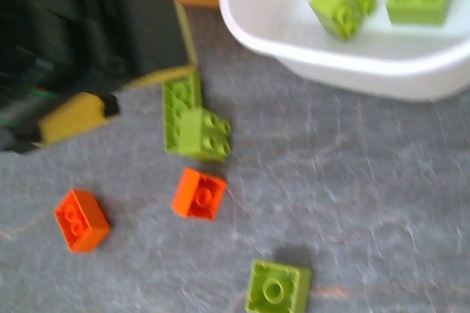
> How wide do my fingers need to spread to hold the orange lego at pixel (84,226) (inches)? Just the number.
1.5
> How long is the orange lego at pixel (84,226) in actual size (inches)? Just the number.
2.1
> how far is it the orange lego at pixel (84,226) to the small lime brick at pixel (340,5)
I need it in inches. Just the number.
10.4
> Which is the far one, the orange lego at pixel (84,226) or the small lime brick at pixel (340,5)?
orange lego
